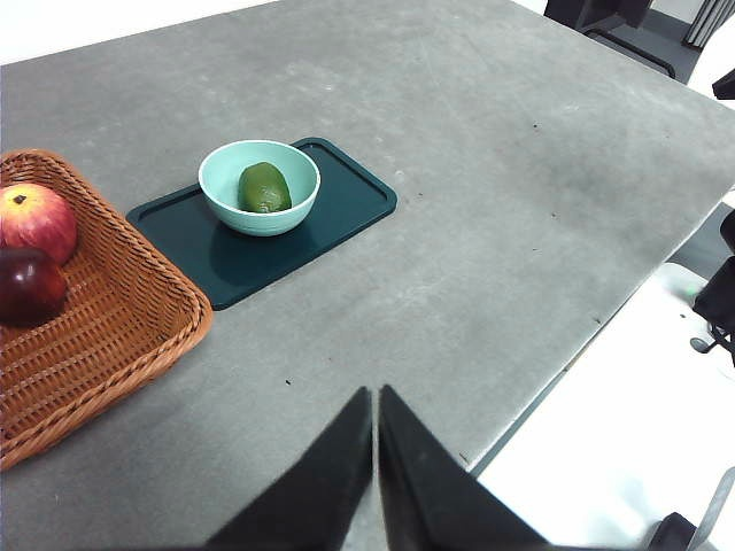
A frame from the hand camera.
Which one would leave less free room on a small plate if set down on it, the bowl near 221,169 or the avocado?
the bowl

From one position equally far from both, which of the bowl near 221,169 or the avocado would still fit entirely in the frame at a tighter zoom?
the avocado

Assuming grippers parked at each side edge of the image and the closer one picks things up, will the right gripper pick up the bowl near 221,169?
no

